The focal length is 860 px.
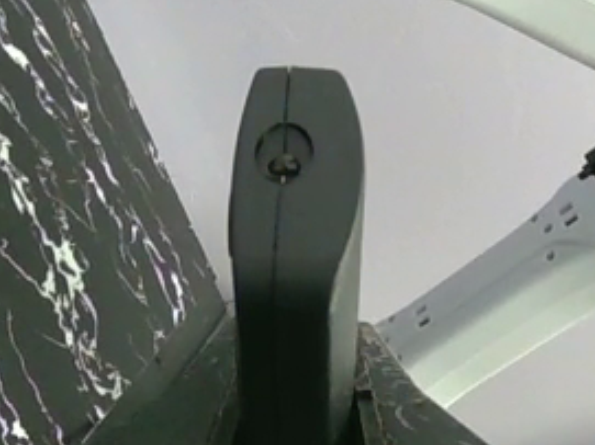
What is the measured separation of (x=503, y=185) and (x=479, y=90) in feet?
0.31

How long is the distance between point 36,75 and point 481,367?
37.0cm

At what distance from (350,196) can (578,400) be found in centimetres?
83.9

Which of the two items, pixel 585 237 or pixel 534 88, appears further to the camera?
pixel 534 88

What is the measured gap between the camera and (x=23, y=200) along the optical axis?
534 mm

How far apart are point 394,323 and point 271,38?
15.03 inches

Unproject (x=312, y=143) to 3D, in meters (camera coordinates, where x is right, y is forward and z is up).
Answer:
(0.002, 0.090, 0.008)

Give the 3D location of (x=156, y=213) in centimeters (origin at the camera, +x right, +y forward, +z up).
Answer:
(-11.9, 72.9, 0.7)

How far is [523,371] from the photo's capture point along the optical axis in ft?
2.80

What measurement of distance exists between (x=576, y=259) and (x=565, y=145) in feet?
1.21

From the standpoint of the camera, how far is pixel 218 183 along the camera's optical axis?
0.85 metres

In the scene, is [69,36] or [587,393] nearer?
[69,36]

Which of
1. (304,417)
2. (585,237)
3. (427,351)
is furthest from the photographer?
(427,351)

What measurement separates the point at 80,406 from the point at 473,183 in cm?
45.8

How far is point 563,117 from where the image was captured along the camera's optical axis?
2.603 feet

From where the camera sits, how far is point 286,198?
86 millimetres

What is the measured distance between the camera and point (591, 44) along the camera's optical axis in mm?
381

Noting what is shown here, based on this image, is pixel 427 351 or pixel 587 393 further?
pixel 587 393

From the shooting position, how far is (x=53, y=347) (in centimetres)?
50.4

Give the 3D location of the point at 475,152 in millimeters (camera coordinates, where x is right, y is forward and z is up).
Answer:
(170, 814, 67)

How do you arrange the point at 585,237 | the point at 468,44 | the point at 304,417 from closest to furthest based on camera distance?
the point at 304,417
the point at 585,237
the point at 468,44

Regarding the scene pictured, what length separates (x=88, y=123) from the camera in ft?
2.20

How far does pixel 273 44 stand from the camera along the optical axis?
81.5 centimetres
